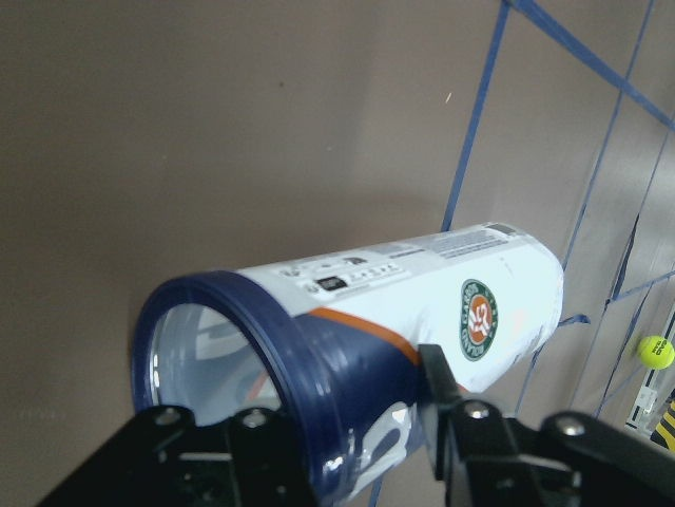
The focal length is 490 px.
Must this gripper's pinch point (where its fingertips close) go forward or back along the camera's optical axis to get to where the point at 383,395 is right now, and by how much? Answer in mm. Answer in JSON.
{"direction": "back", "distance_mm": 23}

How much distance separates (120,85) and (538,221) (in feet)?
1.117

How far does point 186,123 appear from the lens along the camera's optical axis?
15.7cm

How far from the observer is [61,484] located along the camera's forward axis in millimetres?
88

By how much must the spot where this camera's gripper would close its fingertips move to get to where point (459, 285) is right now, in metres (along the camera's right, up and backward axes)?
(0.030, 0.026, -0.023)

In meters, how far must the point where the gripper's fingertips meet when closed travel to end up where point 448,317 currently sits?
0.031

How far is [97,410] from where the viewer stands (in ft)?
0.551

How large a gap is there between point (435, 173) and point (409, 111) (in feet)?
0.148

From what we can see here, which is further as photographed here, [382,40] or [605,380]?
[605,380]

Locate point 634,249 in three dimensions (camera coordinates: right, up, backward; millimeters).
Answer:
(404, 3, -691)

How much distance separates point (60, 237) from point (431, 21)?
0.180 metres

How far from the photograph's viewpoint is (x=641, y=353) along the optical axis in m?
1.007

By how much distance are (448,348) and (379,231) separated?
0.308ft

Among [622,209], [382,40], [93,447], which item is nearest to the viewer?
[93,447]

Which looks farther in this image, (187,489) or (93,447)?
(93,447)

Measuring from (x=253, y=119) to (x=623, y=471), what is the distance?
14.8 cm

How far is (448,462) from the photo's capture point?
11.3 centimetres

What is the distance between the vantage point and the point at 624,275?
27.55 inches

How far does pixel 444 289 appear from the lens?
17.5 cm

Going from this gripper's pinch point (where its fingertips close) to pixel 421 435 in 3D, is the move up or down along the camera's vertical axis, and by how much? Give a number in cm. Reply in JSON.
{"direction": "down", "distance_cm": 2.0}

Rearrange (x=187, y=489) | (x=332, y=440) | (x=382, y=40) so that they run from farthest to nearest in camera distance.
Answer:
(x=382, y=40) → (x=332, y=440) → (x=187, y=489)

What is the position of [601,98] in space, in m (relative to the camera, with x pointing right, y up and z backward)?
(0.215, 0.129, -0.414)

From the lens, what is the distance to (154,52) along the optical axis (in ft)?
0.470

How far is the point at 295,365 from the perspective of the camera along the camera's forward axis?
0.385 feet

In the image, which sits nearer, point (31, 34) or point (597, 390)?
point (31, 34)

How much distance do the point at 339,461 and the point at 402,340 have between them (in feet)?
0.130

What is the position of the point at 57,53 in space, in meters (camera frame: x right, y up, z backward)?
(-0.074, 0.051, -0.126)
